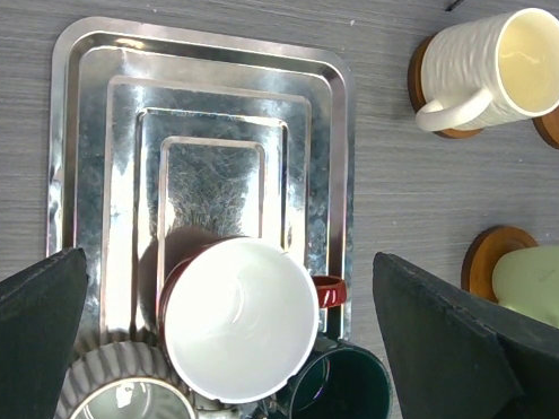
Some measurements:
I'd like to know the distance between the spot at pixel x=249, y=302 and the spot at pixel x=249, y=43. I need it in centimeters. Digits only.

21.4

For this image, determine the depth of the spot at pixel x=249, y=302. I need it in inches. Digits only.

15.1

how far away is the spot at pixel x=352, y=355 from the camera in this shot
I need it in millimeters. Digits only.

384

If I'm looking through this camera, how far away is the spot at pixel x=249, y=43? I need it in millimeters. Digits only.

407

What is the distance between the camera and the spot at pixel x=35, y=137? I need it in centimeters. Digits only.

34.5

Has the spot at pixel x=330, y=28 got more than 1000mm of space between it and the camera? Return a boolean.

false

